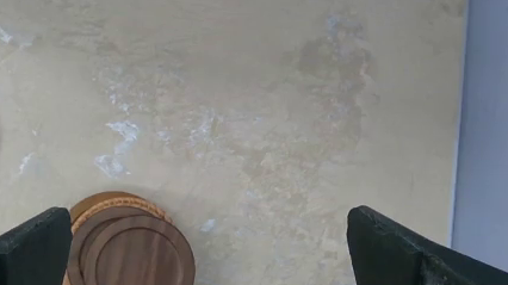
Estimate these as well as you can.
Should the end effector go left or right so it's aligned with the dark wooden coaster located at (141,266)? Left, that's it.
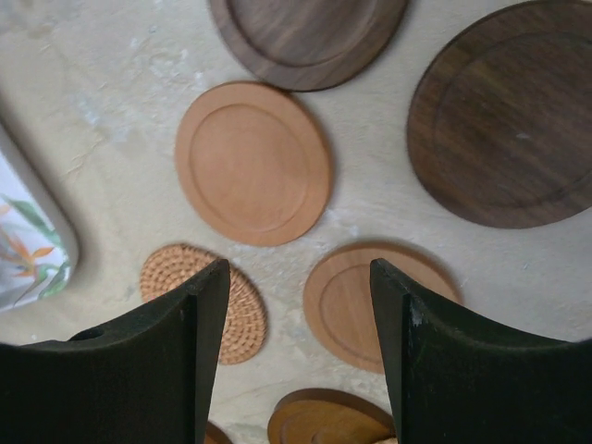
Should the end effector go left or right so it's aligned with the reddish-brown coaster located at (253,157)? Left, that's it.
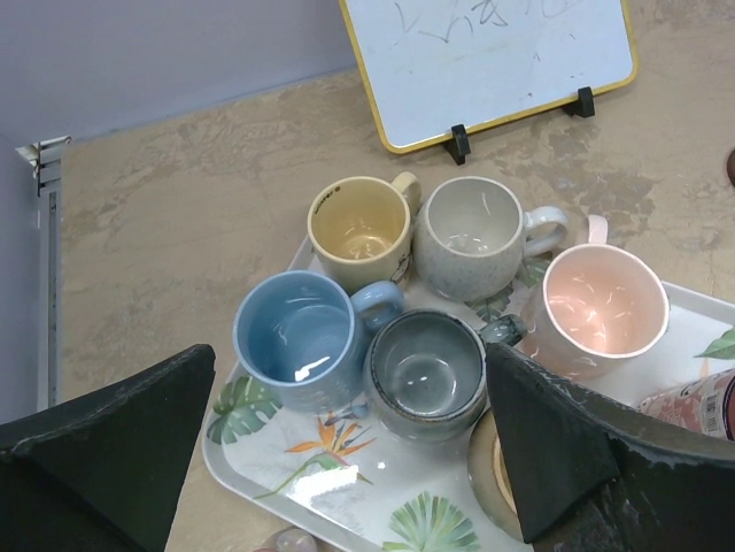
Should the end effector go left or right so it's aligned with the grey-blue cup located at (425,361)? Right, that's it.
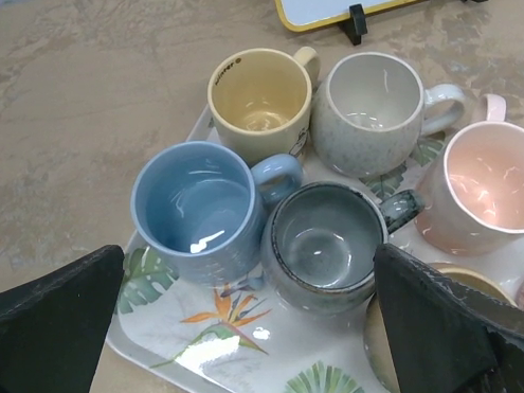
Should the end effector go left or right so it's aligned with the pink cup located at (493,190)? Right, that's it.
